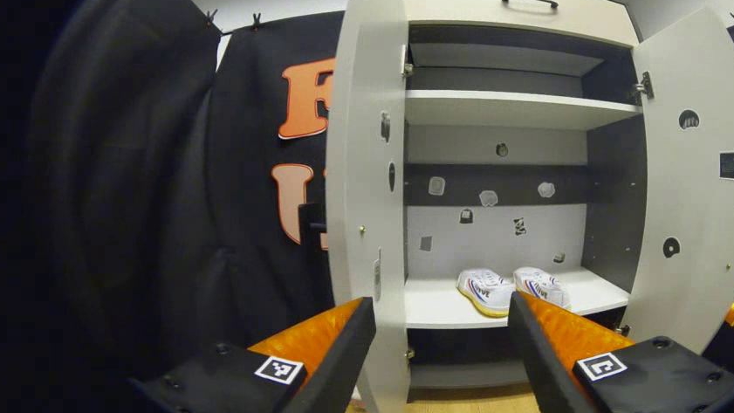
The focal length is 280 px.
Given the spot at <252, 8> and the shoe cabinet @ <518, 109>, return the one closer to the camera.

The shoe cabinet @ <518, 109>.

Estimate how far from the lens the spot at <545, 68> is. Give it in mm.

About 553mm.

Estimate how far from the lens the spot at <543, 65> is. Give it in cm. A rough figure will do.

About 54cm.

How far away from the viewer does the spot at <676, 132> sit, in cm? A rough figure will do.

About 24cm.

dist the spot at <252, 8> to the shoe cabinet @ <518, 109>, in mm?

About 1180mm.

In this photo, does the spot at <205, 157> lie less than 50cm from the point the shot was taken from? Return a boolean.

False

